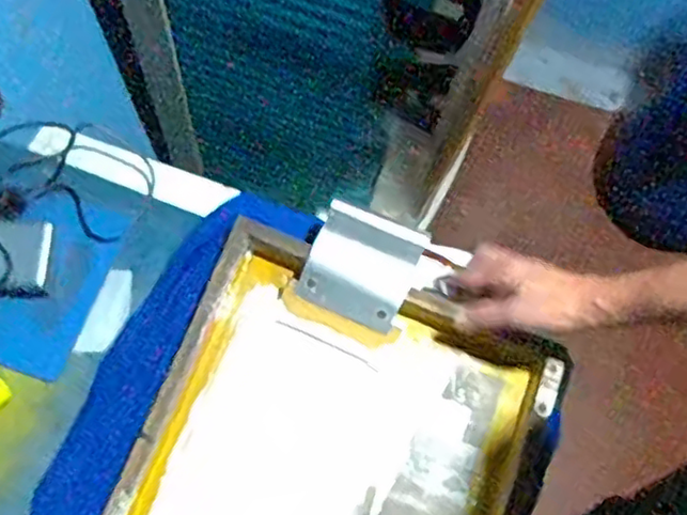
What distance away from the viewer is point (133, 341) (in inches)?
27.77

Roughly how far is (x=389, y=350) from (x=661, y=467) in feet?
0.871

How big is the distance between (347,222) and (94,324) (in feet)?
0.920

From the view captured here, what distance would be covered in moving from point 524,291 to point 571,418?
0.146 metres

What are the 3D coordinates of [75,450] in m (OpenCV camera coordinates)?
(-0.256, 0.184, 0.660)

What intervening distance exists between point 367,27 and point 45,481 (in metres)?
0.578

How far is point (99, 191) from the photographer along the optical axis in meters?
0.746

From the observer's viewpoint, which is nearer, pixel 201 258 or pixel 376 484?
pixel 376 484

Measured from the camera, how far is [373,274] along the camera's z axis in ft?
2.218

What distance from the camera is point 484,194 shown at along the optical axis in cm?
154.6

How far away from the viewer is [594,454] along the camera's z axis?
25.38 inches

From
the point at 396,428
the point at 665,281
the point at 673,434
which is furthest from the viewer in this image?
the point at 396,428

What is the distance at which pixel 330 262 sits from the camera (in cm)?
67.6

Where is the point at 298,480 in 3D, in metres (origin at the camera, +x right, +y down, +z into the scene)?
(-0.044, 0.216, 0.671)

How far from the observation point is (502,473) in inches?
25.84

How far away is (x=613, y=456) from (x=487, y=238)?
0.954 metres

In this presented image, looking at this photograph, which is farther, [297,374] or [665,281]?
[297,374]

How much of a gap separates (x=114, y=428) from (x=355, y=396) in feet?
0.784

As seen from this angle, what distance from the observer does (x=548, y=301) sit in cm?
60.2

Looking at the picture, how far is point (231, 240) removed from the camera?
69.5cm

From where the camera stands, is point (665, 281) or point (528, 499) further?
point (528, 499)

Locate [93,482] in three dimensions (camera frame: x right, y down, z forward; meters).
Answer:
(-0.238, 0.214, 0.660)

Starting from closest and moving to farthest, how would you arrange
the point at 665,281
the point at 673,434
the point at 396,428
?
the point at 665,281 → the point at 673,434 → the point at 396,428
